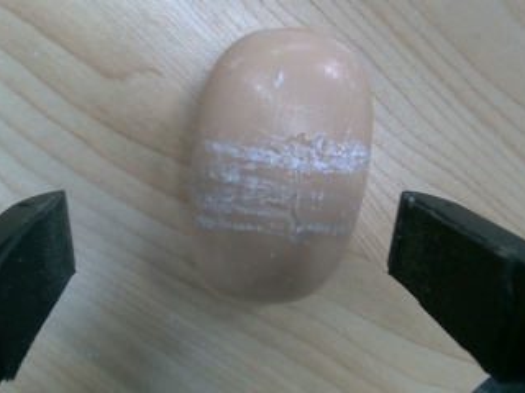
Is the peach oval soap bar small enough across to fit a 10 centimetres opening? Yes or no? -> Yes.
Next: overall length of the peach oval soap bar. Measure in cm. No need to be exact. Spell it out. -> Nine centimetres.
